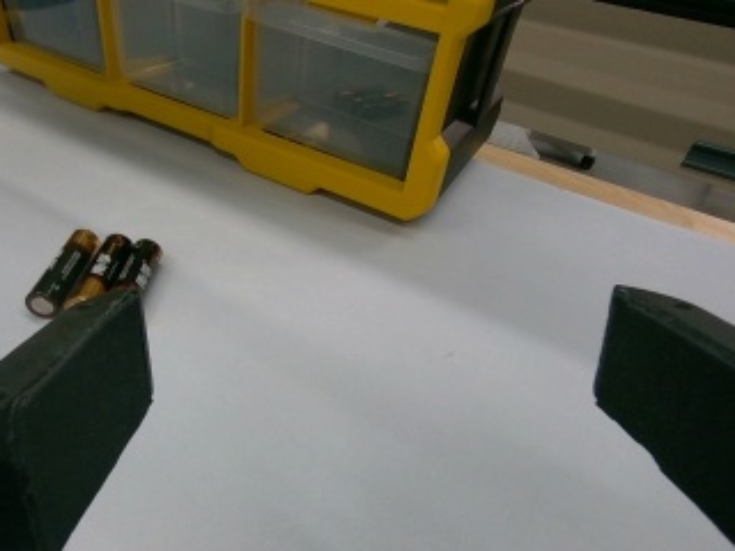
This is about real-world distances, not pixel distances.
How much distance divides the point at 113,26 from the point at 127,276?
0.22 meters

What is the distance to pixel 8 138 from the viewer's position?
0.31m

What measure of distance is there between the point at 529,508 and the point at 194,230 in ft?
0.67

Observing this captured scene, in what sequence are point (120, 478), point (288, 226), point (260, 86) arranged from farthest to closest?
point (260, 86), point (288, 226), point (120, 478)

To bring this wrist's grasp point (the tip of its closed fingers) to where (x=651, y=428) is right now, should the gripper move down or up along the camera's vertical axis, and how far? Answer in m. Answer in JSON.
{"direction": "down", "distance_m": 0.017}

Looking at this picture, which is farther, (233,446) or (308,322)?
(308,322)

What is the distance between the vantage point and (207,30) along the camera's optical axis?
11.96 inches

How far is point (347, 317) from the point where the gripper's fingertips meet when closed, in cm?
12.0

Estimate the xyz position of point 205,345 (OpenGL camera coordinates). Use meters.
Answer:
(-0.068, -0.029, -0.203)

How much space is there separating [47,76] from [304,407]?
35.2 centimetres

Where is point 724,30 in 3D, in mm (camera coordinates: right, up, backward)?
(735, 505, -1086)

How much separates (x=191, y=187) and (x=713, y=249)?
33.9 cm

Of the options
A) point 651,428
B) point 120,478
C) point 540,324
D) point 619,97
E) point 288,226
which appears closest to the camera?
point 651,428

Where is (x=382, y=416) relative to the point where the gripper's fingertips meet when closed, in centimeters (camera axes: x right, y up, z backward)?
(0.5, -4.6, -7.9)

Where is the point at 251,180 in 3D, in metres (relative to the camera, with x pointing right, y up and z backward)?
(-0.075, 0.061, -0.317)

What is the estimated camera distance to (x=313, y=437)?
7.05 inches

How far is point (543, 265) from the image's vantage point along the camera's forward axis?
0.29 meters

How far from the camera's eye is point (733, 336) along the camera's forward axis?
80 millimetres

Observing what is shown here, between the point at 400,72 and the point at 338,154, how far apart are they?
0.06 metres

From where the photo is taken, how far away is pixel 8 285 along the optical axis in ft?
0.69

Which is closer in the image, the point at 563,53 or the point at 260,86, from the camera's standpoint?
the point at 260,86

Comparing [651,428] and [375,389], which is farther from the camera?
[375,389]

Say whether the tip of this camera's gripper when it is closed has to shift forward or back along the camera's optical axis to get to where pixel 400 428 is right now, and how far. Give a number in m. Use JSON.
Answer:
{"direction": "forward", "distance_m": 0.076}

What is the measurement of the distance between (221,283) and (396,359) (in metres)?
0.09

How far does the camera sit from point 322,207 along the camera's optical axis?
305 mm

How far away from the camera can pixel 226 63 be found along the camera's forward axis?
309 mm

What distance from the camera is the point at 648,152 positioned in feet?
4.15
